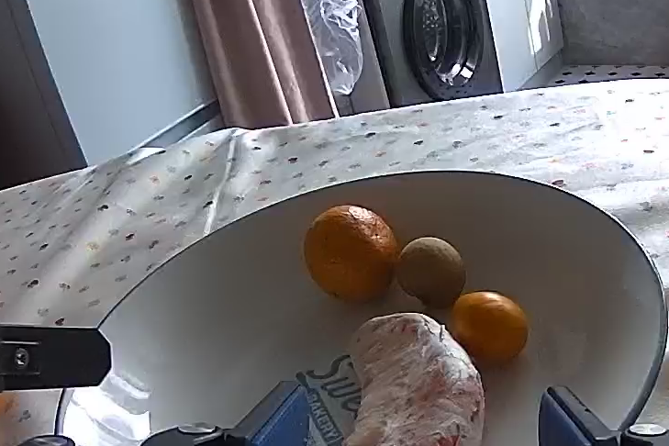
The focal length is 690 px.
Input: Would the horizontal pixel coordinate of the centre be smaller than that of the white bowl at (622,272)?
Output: yes
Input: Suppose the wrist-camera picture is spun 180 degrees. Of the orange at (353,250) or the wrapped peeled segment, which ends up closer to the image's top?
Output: the wrapped peeled segment
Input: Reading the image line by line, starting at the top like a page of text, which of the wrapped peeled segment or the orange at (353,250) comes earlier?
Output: the orange
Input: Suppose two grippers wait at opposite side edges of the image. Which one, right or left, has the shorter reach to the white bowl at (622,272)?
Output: right
